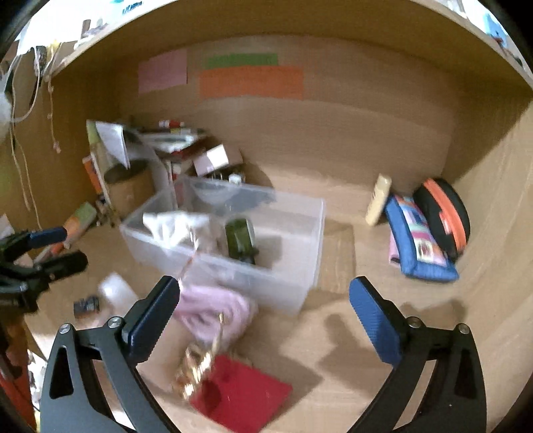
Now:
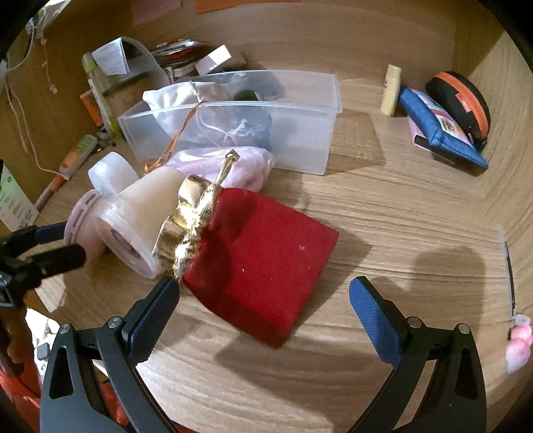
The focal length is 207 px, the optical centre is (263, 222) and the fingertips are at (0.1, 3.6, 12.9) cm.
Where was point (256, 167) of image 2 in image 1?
[241, 323]
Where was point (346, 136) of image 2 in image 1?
[327, 262]
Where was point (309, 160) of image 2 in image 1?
[288, 298]
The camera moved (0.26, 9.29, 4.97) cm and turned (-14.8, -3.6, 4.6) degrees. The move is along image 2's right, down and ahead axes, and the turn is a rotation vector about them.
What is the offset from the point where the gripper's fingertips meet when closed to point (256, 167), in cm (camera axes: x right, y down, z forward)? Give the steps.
Same point in image 1: (241, 323)
Lens distortion: too large to triangulate
Depth: about 16.0 cm
Right of the camera = (x - centre x) * depth / focal length = (256 - 263) * 16.0 / 207 = -0.5 cm
Down from the camera = (y - centre y) * depth / focal length = (167 - 222) * 16.0 / 207 = -4.3 cm
Offset = (right, down, depth) - fingertips = (-0.5, -4.3, 16.0) - (0.1, 3.6, 12.9) = (-0.6, -7.9, 3.1) cm
Between the fingers? no
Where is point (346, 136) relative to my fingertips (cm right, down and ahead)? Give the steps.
Same point in image 1: (327, 262)
Lens distortion: too large to triangulate
Depth: about 24.7 cm
Right of the camera: about 11.4 cm
Down from the camera: about -11.6 cm
Offset = (right, down, depth) - fingertips = (11.4, -11.6, 24.7) - (0.1, 3.6, 12.9) = (11.3, -15.2, 11.8) cm
Between the fingers? no
